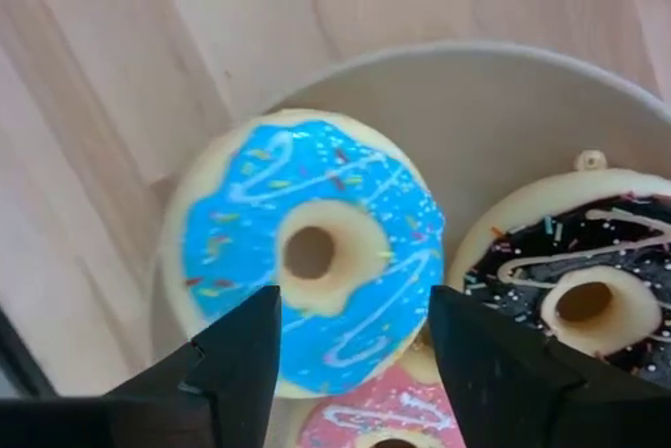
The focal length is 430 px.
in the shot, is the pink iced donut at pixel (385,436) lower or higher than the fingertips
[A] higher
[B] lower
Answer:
[B]
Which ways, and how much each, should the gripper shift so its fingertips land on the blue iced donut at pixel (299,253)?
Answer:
Left by 1.8 centimetres, up by 0.5 centimetres, forward by 2.4 centimetres
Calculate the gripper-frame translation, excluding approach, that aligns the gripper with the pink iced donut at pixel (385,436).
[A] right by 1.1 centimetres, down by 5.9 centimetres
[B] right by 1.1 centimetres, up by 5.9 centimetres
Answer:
[A]
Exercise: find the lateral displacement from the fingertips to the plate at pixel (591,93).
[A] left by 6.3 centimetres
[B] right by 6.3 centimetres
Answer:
[B]
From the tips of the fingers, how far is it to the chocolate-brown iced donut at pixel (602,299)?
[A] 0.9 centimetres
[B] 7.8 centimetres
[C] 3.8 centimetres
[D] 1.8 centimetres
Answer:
[B]
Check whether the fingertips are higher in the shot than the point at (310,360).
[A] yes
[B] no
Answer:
[A]
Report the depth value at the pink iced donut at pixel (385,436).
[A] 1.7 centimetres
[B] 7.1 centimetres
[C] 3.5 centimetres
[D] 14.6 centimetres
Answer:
[D]
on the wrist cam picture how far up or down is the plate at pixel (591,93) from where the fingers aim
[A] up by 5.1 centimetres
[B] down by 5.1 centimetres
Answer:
[A]
